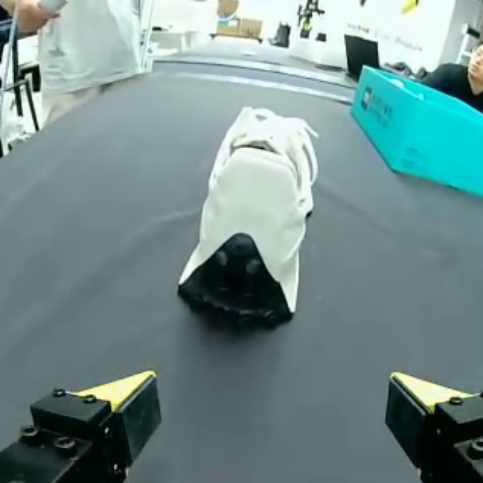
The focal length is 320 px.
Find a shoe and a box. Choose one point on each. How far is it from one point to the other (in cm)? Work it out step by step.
Shoe: at (239, 276), depth ≈ 20.0 cm
Box: at (431, 137), depth ≈ 46.4 cm
Offset in the image plane ≈ 35.9 cm
Depth offset = 46.4 − 20.0 = 26.4 cm
Distance = √(offset in the image plane² + depth offset²) = √(35.9² + 26.4²) = 44.6 cm
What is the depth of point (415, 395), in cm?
8.6
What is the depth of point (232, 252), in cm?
18.7
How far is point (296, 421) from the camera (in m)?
0.182
